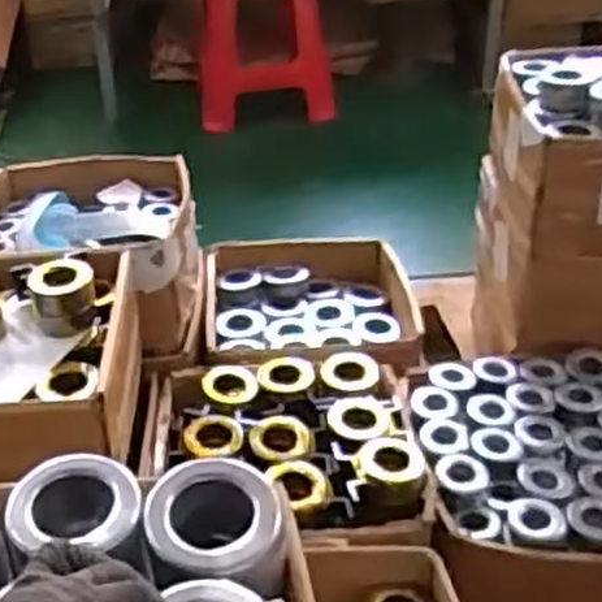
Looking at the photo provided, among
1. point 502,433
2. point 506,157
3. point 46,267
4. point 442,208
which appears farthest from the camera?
point 442,208

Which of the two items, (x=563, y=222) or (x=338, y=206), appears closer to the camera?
(x=563, y=222)

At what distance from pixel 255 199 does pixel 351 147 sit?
1.087 feet

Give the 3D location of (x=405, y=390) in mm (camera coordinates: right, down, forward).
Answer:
(139, 122, 1340)

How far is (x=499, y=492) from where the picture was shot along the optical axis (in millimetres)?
1217

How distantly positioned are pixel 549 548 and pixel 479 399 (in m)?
0.245

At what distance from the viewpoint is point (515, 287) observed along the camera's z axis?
1.445m

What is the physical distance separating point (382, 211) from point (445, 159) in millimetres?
219

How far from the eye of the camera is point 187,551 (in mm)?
461

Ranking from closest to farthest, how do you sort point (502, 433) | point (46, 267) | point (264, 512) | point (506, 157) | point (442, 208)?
point (264, 512)
point (46, 267)
point (502, 433)
point (506, 157)
point (442, 208)

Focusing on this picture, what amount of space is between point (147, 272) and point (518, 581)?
615mm

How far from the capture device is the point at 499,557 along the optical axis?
1.161 metres

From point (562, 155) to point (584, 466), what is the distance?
398 millimetres

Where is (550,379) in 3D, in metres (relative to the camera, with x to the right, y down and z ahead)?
(0.340, 0.105, 1.378)

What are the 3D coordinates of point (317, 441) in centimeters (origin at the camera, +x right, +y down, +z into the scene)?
(1.8, 17.7, 122.0)

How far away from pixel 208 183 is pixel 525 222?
4.391 feet

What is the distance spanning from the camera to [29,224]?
1486 millimetres

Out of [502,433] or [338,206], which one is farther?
[338,206]

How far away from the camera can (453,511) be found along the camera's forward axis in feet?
3.925

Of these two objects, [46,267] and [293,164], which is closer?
[46,267]

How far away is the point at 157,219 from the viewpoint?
147.9 centimetres

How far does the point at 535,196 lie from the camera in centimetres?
137.6

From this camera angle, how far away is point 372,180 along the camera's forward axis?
252.9cm
